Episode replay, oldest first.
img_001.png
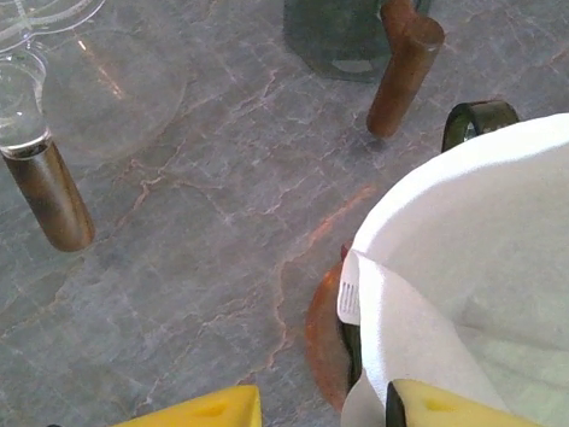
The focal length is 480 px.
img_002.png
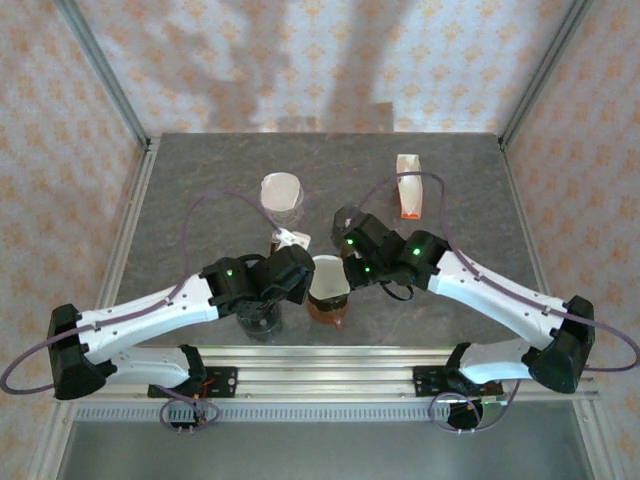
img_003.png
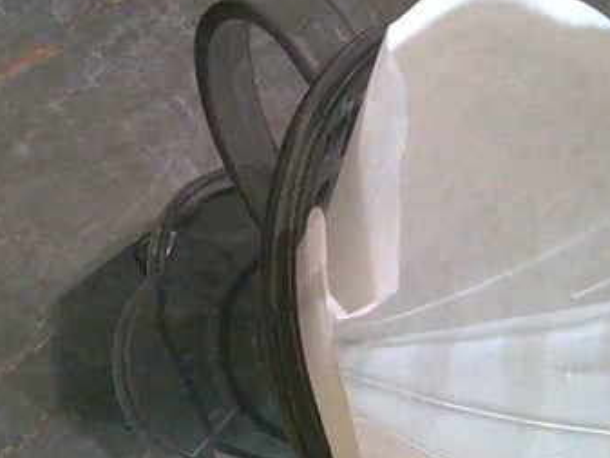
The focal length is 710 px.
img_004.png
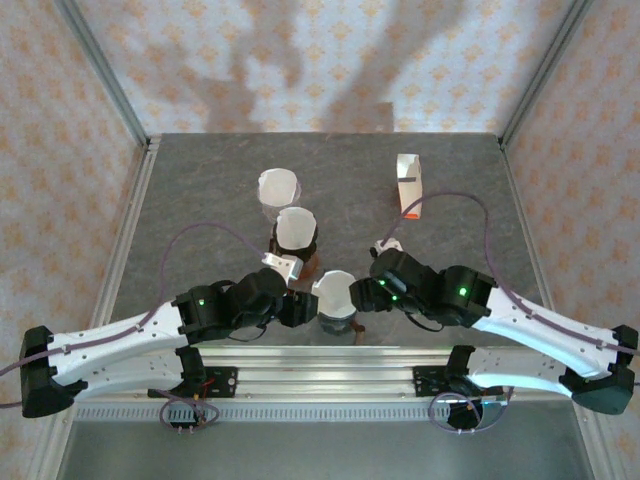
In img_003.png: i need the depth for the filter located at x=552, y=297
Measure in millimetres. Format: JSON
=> {"result_mm": 154}
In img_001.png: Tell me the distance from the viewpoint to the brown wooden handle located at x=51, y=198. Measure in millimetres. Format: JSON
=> {"result_mm": 218}
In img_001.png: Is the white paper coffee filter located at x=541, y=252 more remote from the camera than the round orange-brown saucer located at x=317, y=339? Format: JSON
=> {"result": false}
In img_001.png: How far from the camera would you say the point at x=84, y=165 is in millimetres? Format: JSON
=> {"result_mm": 291}
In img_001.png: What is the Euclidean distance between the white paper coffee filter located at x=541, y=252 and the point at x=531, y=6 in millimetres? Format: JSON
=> {"result_mm": 267}
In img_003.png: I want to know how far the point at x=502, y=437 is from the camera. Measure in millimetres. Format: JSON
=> {"result_mm": 147}
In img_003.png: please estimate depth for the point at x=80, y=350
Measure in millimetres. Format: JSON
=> {"result_mm": 245}
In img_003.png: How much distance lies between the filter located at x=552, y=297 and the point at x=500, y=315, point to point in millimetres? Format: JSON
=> {"result_mm": 12}
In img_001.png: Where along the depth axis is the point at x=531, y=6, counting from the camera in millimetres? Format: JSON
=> {"result_mm": 326}
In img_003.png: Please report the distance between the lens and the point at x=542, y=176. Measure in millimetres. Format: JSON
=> {"result_mm": 147}
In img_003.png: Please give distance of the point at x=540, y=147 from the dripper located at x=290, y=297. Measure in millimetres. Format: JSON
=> {"result_mm": 76}
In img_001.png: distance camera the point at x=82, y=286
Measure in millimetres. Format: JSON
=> {"result_mm": 273}
